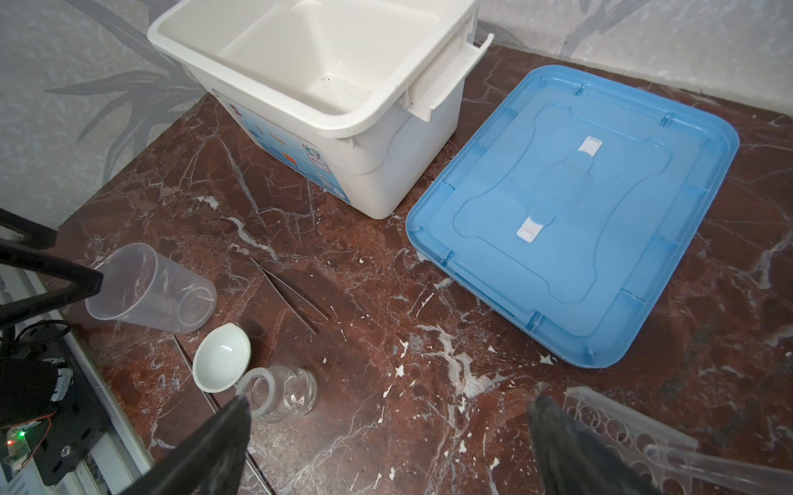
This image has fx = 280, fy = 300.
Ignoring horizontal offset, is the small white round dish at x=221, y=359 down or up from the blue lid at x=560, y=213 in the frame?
down
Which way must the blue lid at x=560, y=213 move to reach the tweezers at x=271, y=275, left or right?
left
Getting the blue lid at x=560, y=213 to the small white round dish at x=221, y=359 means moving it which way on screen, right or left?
left
